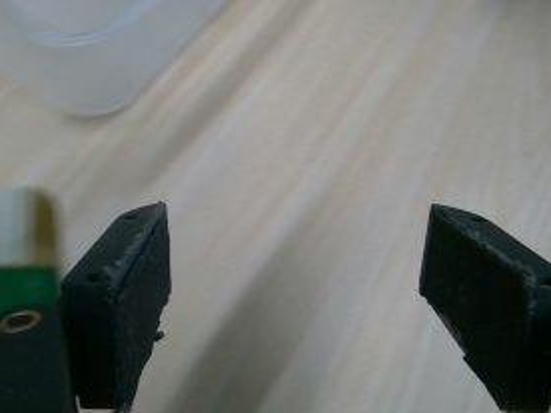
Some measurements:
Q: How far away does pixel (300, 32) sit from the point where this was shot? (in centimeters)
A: About 20.6 centimeters
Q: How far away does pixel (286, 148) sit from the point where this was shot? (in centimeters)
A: About 17.8 centimeters
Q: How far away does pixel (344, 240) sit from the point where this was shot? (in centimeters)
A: About 16.6 centimeters
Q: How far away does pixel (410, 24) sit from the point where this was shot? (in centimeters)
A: About 22.1 centimeters
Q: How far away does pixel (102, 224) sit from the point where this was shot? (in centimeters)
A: About 15.2 centimeters
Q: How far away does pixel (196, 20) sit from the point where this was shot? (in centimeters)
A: About 18.0 centimeters
